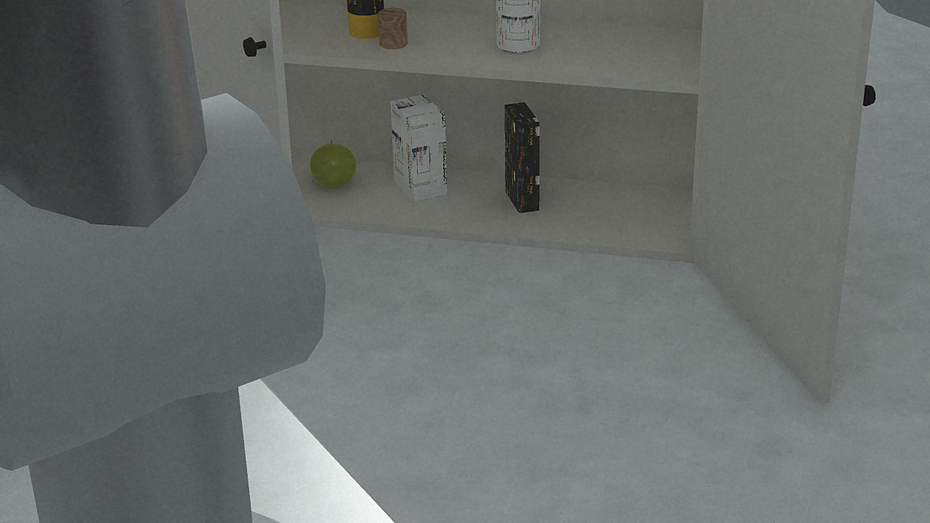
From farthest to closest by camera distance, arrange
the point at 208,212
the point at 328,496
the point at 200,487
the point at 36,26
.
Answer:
the point at 328,496 > the point at 200,487 > the point at 208,212 > the point at 36,26

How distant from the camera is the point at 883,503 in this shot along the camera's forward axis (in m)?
2.038

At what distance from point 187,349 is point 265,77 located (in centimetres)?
182.6

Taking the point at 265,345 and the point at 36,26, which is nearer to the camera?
the point at 36,26

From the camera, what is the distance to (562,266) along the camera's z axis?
2581mm

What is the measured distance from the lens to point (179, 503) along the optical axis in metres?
0.510

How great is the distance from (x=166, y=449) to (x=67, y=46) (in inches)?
5.28

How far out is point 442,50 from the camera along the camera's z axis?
257.2 cm

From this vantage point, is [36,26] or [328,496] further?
[328,496]

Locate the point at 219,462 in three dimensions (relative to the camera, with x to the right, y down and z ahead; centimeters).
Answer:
(-8.0, 6.5, 51.6)

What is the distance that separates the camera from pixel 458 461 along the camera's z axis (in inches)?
83.91

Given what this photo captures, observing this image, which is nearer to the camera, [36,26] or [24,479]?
[36,26]

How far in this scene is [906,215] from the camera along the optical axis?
8.899 ft

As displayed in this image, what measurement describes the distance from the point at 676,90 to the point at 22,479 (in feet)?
6.113

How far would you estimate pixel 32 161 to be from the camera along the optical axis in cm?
44.9

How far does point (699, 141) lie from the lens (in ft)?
8.127

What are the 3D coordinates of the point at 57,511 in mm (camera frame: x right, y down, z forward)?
(-131, 80, 514)

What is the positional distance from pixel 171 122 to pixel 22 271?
0.196 feet

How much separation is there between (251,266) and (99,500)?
0.093 metres

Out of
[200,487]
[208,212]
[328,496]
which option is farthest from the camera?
[328,496]

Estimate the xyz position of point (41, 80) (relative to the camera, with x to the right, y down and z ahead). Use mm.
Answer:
(-117, -50, 439)

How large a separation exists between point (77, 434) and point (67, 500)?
0.142 ft

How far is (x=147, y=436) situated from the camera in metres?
0.494
